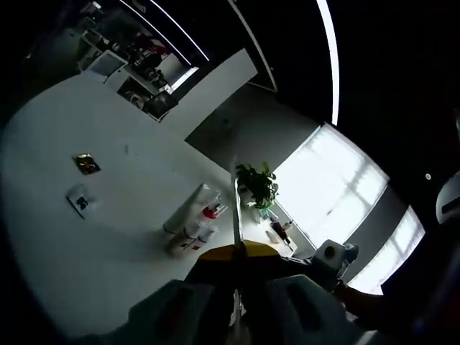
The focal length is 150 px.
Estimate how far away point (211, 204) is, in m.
0.332
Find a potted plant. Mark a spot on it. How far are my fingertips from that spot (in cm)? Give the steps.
Where the fingertips would meet: at (229, 231), depth: about 12.4 cm
Potted plant: at (254, 182), depth: about 109.9 cm
Ahead = object depth - fingertip depth = 109.9 - 12.4 = 97.5 cm
Right of the fingertips: about 16.3 cm
Down from the fingertips: about 2.4 cm
Total distance = sqrt(ahead^2 + right^2 + down^2) = sqrt(97.5^2 + 16.3^2 + 2.4^2) = 98.9 cm
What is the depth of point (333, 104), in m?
1.718
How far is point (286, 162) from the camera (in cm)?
265.3
